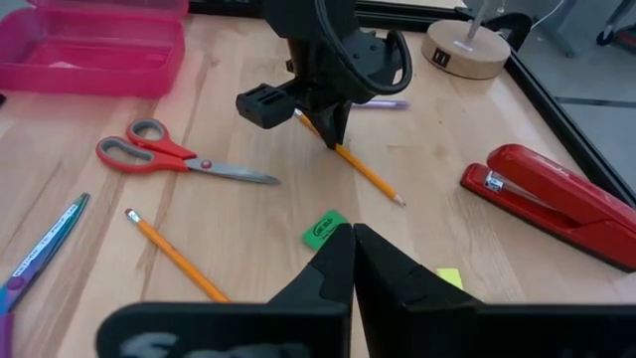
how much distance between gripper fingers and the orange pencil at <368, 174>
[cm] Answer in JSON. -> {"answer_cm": 25.2}
